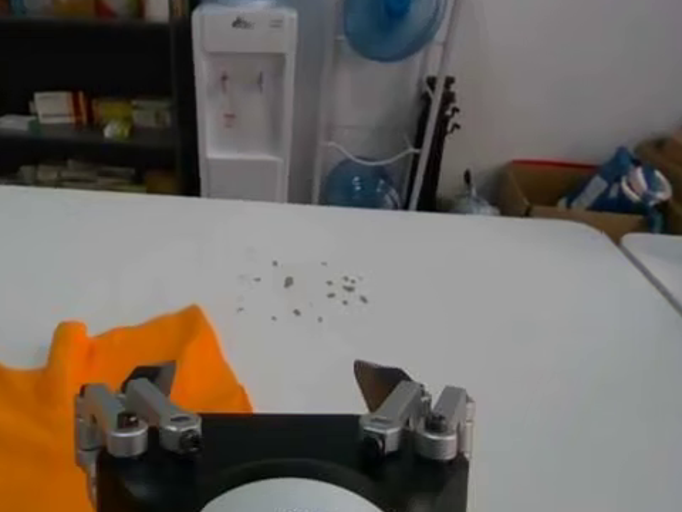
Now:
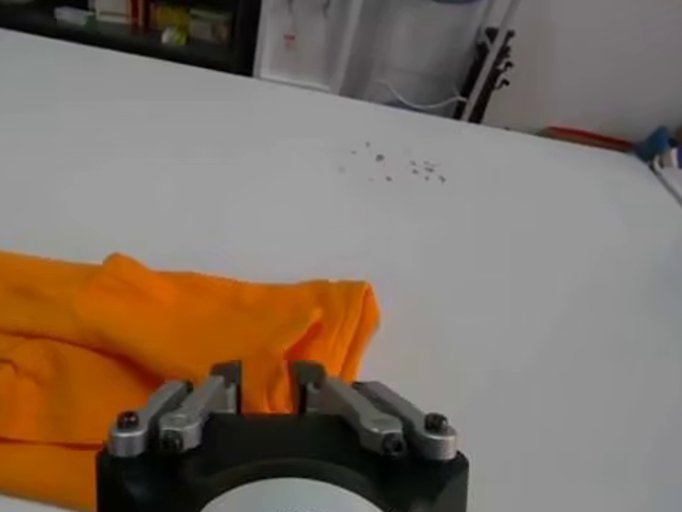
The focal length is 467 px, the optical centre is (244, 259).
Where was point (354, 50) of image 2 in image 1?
[301, 115]
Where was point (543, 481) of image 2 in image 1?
out of view
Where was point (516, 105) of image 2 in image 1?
[474, 142]
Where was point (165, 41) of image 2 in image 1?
[108, 136]
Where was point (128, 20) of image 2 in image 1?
[71, 119]
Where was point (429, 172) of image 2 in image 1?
[351, 293]
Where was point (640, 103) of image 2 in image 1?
[594, 126]
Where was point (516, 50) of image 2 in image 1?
[462, 90]
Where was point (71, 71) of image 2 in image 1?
out of view
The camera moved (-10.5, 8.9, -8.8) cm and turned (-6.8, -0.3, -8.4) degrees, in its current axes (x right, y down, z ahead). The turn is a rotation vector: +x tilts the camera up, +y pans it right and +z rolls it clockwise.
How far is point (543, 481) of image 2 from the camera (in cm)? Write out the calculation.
In image 1: out of view, so can't triangulate
Depth ≈ 25.9 cm
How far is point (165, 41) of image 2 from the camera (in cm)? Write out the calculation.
In image 1: (108, 136)
Lens distortion: small
Corrected for the turn = (108, 136) rotated by (6.8, 0.3, 8.4) degrees = (129, 55)
Disparity in x = 129 - 165 = -36 px
Pixels from centre = 129 - 244 = -115 px
Depth = (focal length * move right - pixels from centre * move ahead) / disparity = (467 * (-10.5) - (-115) * (-8.8)) / (-36) = (-4903.5 - 1012) / (-36) = -5915.5 / (-36) = 164.3 cm
